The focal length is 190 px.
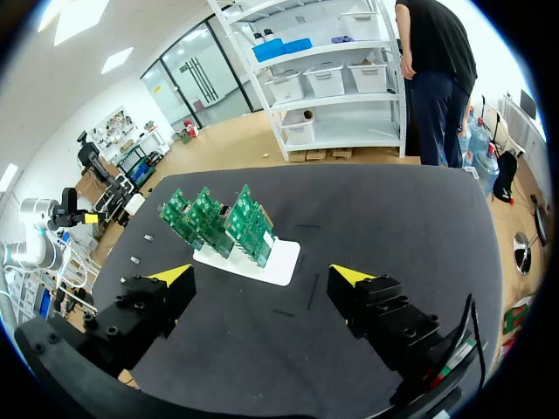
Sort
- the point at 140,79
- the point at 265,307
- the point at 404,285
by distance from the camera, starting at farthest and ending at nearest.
the point at 140,79, the point at 265,307, the point at 404,285

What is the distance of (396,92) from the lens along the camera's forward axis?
90.3 cm

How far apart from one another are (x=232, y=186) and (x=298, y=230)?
25.8cm

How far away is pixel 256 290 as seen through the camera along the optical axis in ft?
0.92

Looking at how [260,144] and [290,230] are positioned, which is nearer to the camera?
[290,230]

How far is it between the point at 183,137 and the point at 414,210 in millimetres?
4285

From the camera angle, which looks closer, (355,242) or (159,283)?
(159,283)

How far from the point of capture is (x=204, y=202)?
26.0 cm

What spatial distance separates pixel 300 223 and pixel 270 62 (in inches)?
51.10

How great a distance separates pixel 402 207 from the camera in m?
0.27

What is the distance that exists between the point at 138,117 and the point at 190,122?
4.496ft

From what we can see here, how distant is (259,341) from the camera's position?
0.22 m

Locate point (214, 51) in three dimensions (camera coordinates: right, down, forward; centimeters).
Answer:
(-98.9, -281.6, 242.6)

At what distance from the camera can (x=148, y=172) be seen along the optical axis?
324.1 cm

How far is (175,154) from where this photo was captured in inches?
139.88

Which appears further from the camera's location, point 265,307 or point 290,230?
point 290,230

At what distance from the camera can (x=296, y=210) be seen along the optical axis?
365 mm

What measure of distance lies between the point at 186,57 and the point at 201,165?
8.209 feet

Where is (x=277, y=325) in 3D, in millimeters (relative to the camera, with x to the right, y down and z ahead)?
(13, 179, 228)

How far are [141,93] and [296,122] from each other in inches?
166.19

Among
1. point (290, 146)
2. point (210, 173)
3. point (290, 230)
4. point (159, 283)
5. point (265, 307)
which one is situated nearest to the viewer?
point (159, 283)

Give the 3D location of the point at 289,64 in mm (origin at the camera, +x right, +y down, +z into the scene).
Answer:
(204, -1326, 1378)

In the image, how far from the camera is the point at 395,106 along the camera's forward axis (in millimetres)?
1244
